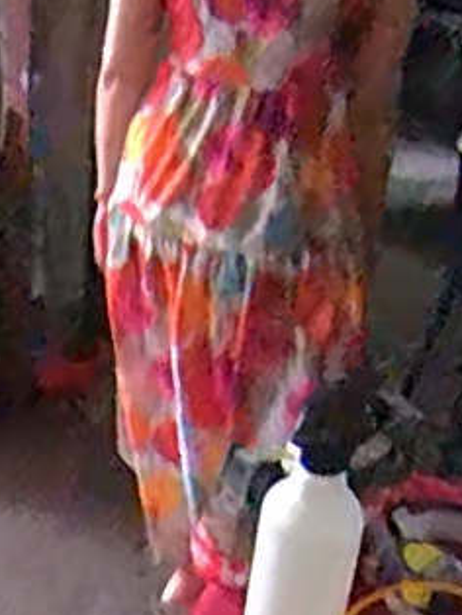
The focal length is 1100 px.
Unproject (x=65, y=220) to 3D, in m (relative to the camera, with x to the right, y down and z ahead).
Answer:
(-0.302, -0.159, 2.007)

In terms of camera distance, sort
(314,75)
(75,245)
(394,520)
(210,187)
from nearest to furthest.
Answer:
(394,520), (314,75), (210,187), (75,245)

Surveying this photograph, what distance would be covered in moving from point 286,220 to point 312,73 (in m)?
0.20

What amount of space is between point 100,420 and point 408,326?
2.034 ft

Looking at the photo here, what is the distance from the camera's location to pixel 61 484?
74.03 inches

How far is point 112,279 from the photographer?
5.503 feet

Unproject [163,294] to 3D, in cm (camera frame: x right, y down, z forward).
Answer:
(-9.9, -1.8, 161.6)

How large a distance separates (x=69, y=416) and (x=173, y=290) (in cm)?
44.3

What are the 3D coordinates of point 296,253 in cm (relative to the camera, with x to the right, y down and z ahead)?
(8.6, -7.1, 150.4)

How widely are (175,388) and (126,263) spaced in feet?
0.67

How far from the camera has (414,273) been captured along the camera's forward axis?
151.2cm

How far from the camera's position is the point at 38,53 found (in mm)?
2047

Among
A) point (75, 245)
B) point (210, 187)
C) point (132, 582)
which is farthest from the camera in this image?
point (75, 245)

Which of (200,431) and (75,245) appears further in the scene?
(75,245)

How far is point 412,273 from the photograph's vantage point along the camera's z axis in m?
1.49

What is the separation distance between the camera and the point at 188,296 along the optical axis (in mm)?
1587

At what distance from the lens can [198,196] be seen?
5.116 ft

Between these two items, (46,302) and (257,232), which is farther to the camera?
(46,302)

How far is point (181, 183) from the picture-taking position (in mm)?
1560

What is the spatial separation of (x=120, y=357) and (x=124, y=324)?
0.06 metres

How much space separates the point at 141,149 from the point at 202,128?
135 mm

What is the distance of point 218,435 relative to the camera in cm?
159.2
